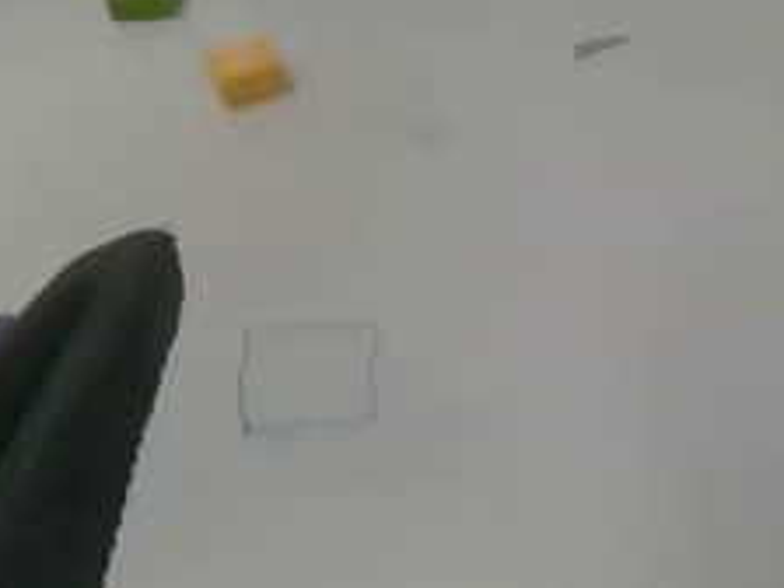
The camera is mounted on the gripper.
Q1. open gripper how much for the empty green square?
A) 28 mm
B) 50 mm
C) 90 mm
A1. B

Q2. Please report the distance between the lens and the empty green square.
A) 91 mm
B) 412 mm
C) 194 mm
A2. B

